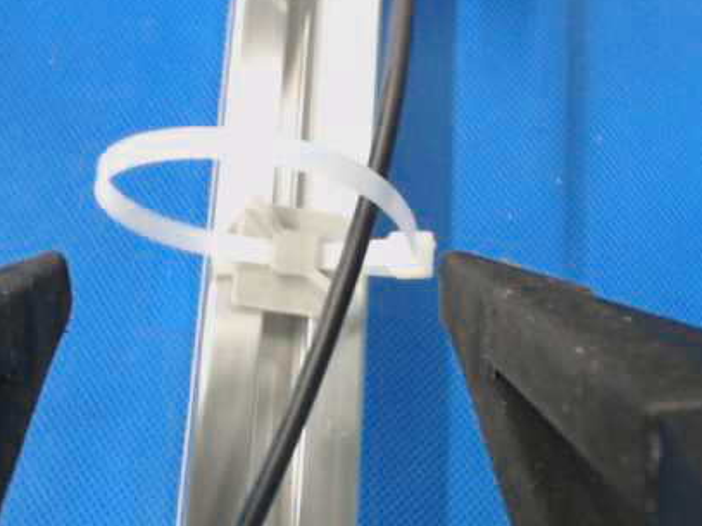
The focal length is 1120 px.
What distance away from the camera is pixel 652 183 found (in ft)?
0.838

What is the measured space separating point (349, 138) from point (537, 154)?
5.4cm

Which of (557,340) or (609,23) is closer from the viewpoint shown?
(557,340)

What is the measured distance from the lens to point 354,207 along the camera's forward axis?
20.5cm

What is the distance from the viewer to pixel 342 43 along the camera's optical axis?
0.738ft

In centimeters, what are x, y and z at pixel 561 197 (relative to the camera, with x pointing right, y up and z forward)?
(4.6, 1.4, 25.0)

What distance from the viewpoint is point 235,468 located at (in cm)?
19.4

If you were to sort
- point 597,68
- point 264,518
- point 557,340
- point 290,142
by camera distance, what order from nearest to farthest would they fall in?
1. point 557,340
2. point 290,142
3. point 264,518
4. point 597,68

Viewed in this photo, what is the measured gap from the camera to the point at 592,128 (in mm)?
258

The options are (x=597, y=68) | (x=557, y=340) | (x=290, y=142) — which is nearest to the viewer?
(x=557, y=340)

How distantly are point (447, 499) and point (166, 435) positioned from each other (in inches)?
2.22

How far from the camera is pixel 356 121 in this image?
0.722ft

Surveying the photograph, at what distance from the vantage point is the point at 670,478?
0.302 feet

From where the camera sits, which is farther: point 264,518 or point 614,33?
point 614,33

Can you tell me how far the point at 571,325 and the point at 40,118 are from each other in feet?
0.502

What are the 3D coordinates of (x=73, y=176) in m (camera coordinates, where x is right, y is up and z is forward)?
(-0.059, 0.018, 0.234)

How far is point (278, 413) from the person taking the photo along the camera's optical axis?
0.662 feet

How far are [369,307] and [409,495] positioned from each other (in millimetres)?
39

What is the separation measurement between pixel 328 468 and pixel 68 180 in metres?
0.087

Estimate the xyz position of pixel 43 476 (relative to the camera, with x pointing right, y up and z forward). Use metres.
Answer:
(-0.058, -0.041, 0.211)

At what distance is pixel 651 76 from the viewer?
265 mm

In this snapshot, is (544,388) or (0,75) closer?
(544,388)

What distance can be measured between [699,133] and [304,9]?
0.098 metres
